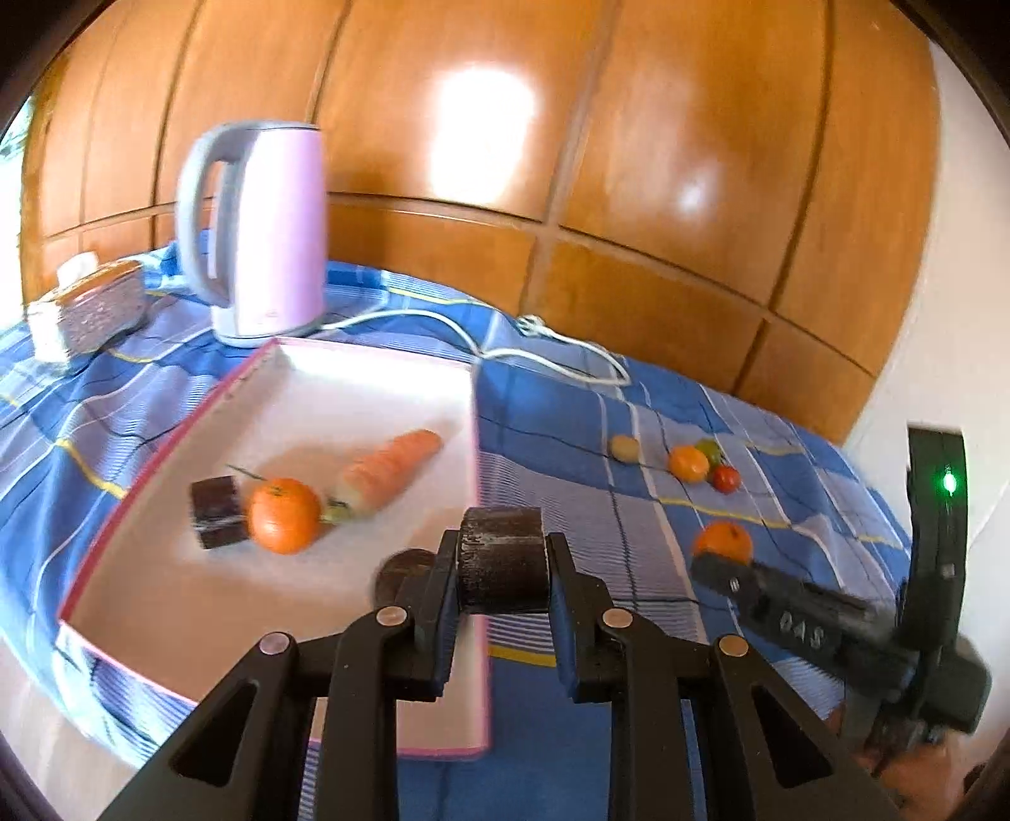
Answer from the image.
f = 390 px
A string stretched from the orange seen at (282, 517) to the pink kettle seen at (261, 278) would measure 28.3 cm.
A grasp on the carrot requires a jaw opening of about 2.9 cm.
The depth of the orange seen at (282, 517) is 15.7 cm.
